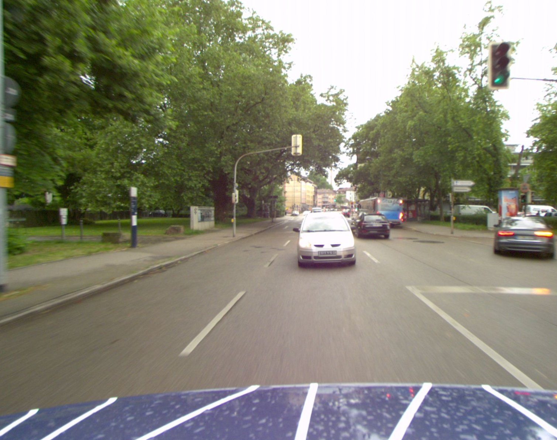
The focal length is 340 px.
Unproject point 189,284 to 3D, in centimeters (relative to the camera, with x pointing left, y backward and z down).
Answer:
(214, -871, 161)

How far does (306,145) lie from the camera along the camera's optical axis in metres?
26.5

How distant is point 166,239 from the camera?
2069 centimetres

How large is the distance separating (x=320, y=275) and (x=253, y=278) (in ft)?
5.79

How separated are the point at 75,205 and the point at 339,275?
29.7 metres

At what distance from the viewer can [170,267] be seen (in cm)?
1138

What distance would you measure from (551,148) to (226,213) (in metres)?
29.2

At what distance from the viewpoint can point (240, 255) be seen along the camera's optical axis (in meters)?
13.8

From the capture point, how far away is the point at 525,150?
22870 millimetres

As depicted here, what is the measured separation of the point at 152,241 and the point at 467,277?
53.7ft

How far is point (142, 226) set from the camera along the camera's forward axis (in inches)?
1283

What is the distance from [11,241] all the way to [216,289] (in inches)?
300

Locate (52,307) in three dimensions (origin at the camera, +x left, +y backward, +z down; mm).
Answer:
(4084, -6735, 1614)

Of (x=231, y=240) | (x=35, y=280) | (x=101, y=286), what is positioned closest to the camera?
(x=101, y=286)

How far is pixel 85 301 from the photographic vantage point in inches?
293

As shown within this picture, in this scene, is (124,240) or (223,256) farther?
(124,240)

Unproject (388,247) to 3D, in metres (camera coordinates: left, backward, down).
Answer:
(-5.04, -14.57, 1.23)

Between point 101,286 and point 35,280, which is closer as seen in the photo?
point 101,286

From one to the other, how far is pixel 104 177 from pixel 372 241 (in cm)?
1922

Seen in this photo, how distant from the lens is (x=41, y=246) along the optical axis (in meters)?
15.5

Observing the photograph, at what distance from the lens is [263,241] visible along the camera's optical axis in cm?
1947

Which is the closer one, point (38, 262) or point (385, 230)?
point (38, 262)

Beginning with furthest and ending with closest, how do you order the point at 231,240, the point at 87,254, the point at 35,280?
1. the point at 231,240
2. the point at 87,254
3. the point at 35,280
